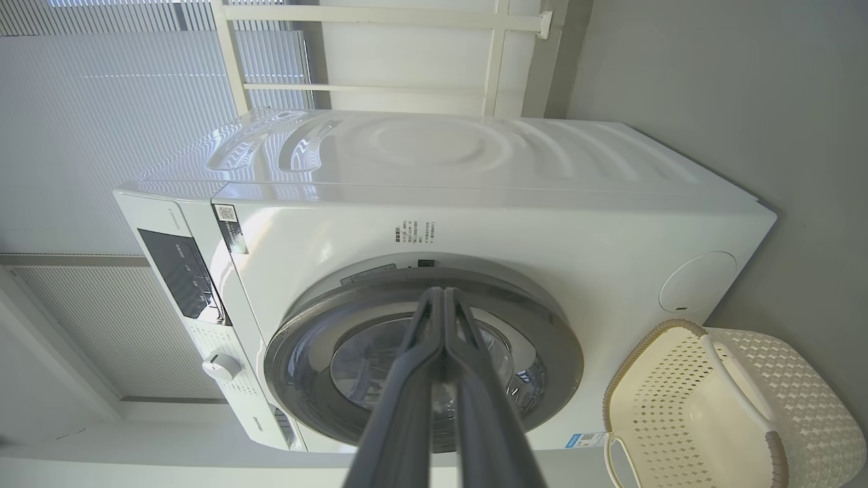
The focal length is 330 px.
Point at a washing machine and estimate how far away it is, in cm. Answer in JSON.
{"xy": [323, 211], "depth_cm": 34.8}
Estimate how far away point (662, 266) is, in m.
0.398
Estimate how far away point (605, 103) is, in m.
0.724
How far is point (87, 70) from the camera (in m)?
0.972
